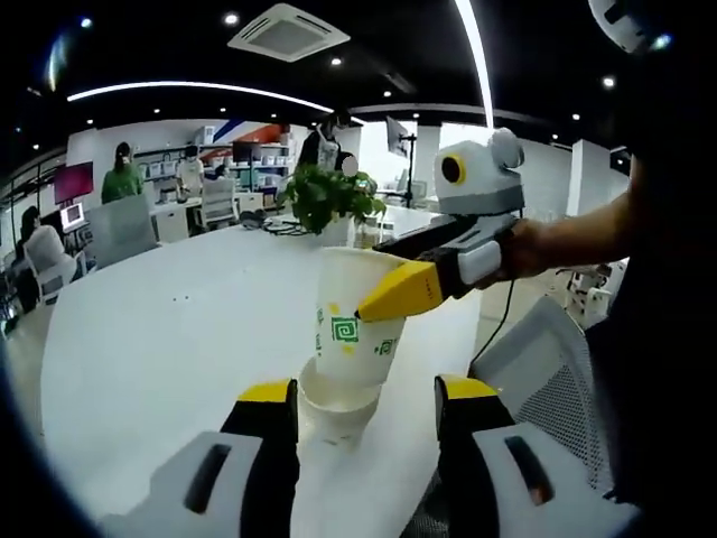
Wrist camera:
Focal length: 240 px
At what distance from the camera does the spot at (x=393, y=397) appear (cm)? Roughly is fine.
29 cm

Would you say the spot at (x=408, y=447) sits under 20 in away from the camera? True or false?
true

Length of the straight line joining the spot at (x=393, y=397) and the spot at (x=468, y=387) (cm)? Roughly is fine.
24 cm

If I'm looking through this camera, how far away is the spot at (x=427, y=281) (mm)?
127 mm

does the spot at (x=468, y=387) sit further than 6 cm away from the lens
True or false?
true

